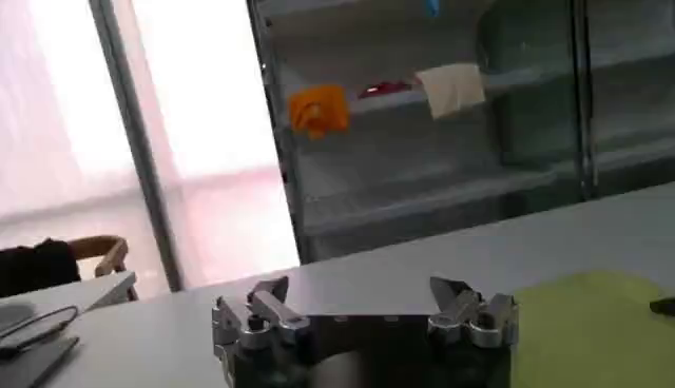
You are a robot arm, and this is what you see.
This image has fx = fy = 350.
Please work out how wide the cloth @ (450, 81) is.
0.196 m
